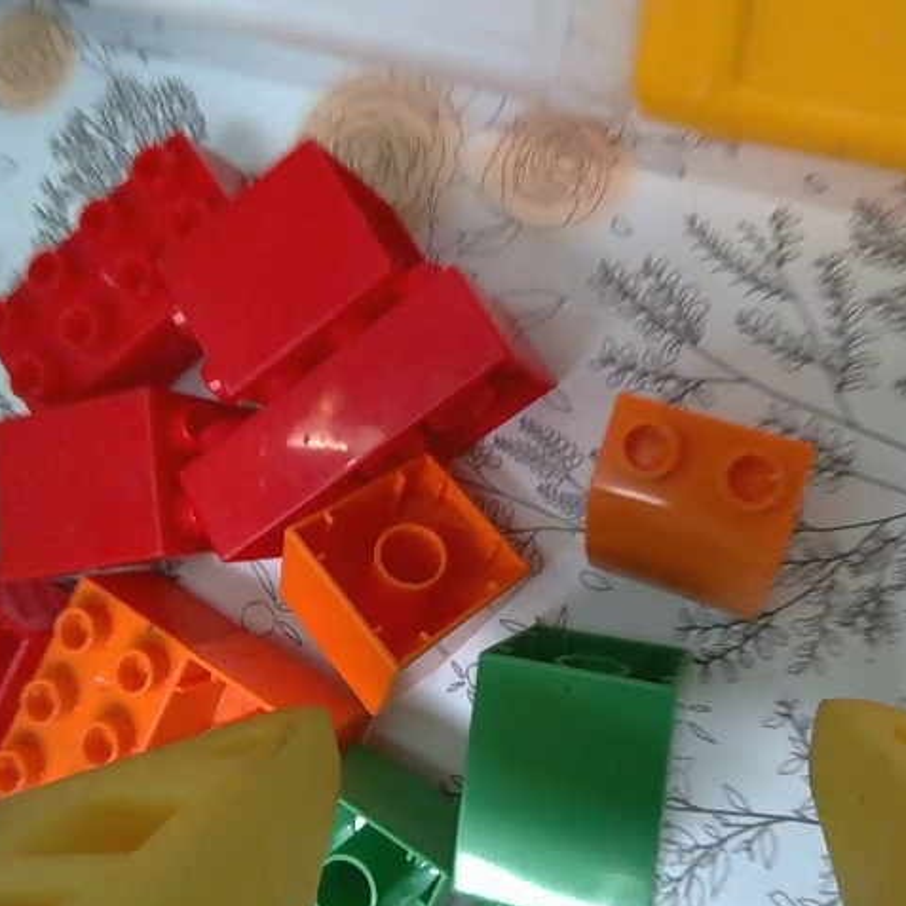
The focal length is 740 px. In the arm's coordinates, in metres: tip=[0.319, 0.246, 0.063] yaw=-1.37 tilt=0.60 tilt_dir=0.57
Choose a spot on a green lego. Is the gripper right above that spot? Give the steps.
Green lego: at (574, 707)
Spot straight below the gripper: (604, 704)
Offset right in the image ≈ -0.005 m
Offset up in the image ≈ -0.001 m
Image right, in the arm's axes = (cos(yaw), sin(yaw)) = (cos(-1.37), sin(-1.37)) = (0.199, -0.980)
Image up, in the arm's axes = (-sin(yaw), cos(yaw)) = (0.980, 0.199)
Move = offset right * image right + offset up * image up = -0.005 * (0.199, -0.980) + (-0.001) * (0.980, 0.199) = (-0.002, 0.005) m
Goal = tip + move = (0.319, 0.246) + (-0.002, 0.005) = (0.317, 0.251) m
Distance to move = sqrt((-0.002)^2 + 0.005^2) = 0.005 m
Lined up (within 0.02 m)? 0.005 < 0.02, so yes
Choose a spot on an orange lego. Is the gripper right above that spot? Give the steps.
Orange lego: at (694, 492)
Spot straight below the gripper: (604, 704)
Offset right in the image ≈ 0.015 m
Offset up in the image ≈ 0.032 m
Image right, in the arm's axes = (cos(yaw), sin(yaw)) = (cos(-1.37), sin(-1.37)) = (0.199, -0.980)
Image up, in the arm's axes = (-sin(yaw), cos(yaw)) = (0.980, 0.199)
Move = offset right * image right + offset up * image up = 0.015 * (0.199, -0.980) + 0.032 * (0.980, 0.199) = (0.034, -0.008) m
Goal = tip + move = (0.319, 0.246) + (0.034, -0.008) = (0.353, 0.238) m
Distance to move = sqrt(0.034^2 + (-0.008)^2) = 0.035 m
Lined up (within 0.02 m)? 0.035 >= 0.02, so no
